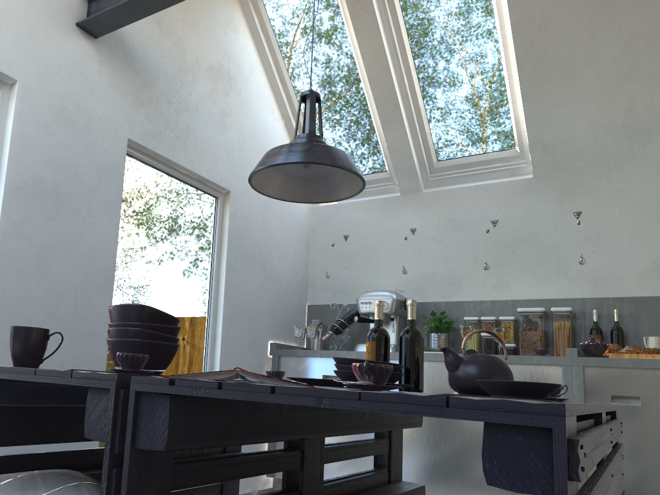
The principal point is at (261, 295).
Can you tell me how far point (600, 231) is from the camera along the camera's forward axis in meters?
3.73

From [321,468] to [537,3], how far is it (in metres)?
3.17

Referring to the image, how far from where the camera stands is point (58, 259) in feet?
9.23

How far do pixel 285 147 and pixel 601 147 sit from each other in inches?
111

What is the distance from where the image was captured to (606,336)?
3.61m

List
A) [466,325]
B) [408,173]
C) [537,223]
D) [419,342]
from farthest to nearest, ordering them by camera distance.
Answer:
[408,173] → [537,223] → [466,325] → [419,342]

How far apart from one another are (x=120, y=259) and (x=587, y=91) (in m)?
3.08

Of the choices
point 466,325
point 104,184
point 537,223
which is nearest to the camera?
point 104,184

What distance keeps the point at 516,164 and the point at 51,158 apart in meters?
3.21

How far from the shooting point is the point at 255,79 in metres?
4.35

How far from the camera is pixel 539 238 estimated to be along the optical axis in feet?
12.9

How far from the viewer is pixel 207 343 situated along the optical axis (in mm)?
3864

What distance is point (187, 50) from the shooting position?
12.1 ft

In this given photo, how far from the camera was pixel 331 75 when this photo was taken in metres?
4.37

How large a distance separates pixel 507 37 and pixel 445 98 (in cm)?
58

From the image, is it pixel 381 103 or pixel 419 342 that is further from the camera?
pixel 381 103

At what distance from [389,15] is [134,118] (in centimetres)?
194

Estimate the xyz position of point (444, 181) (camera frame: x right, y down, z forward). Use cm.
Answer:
(145, -89, 441)

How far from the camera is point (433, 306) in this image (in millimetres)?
4260

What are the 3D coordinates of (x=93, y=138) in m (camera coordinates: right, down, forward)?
(-0.89, -0.84, 3.02)

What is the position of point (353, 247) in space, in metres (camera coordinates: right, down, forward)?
(0.78, -0.40, 4.72)

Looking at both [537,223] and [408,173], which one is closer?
[537,223]

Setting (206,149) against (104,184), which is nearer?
(104,184)
